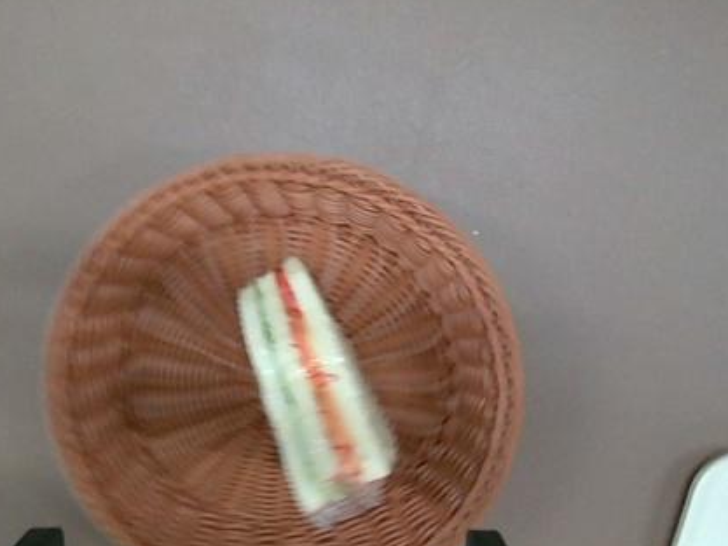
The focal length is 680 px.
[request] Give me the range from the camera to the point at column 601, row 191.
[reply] 0.455 m
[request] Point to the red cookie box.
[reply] not in this picture
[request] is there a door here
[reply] nope
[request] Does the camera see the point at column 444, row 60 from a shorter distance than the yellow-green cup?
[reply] no yellow-green cup in view
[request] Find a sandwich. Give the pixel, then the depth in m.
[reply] column 316, row 393, 0.363 m
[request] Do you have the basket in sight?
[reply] yep
